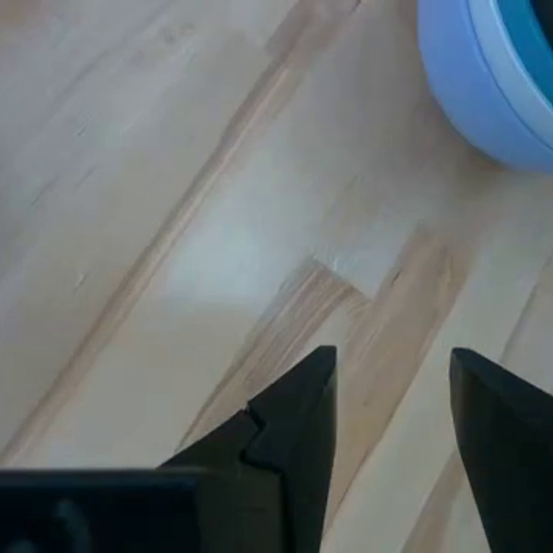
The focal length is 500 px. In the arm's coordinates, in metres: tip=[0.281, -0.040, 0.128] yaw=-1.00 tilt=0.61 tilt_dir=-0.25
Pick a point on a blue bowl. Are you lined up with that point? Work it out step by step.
Blue bowl: pixel (515, 123)
Spot straight below the gripper: (244, 340)
Offset right in the picture ≈ 0.087 m
Offset up in the picture ≈ 0.088 m
Picture right, in the arm's axes = (cos(yaw), sin(yaw)) = (cos(-1.00), sin(-1.00)) = (0.540, -0.841)
Picture up, in the arm's axes = (-sin(yaw), cos(yaw)) = (0.841, 0.540)
Move = offset right · picture right + offset up · picture up = 0.087 · (0.540, -0.841) + 0.088 · (0.841, 0.540) = (0.121, -0.026) m
New position = tip + move = (0.281, -0.040) + (0.121, -0.026) = (0.402, -0.066) m
Distance to move = √(0.121² + (-0.026)²) = 0.124 m
Lined up (within 0.02 m)? 0.124 ≥ 0.02, so no
